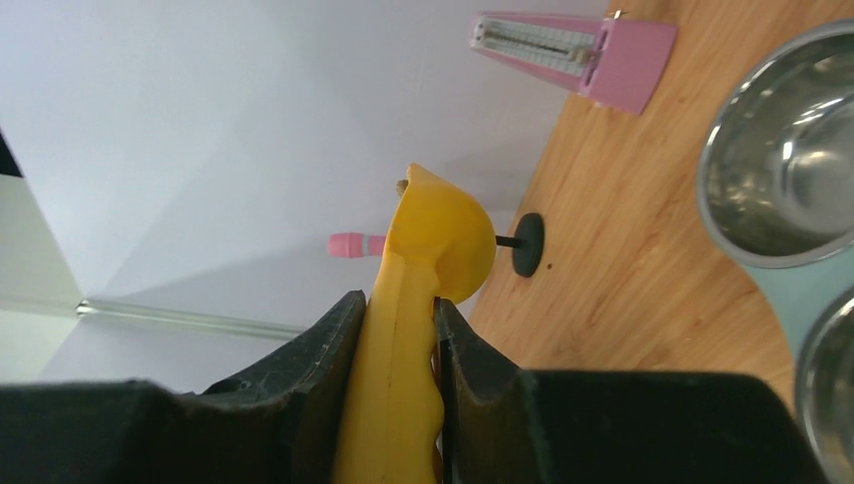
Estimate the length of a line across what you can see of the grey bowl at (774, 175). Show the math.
Actual size: about 13.0 cm
Opposite edges: (774, 51), (774, 267)
Size in the image = 267 - 51 = 216 px
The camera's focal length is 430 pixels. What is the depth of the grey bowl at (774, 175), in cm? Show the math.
Depth = focal length * actual size / size in the image = 430 * 13.0 / 216 = 25.9 cm
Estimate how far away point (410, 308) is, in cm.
12.0
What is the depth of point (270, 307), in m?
1.068
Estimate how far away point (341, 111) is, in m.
0.709
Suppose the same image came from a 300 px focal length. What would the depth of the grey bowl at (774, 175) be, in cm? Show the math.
Depth = focal length * actual size / size in the image = 300 * 13.0 / 216 = 18.1 cm
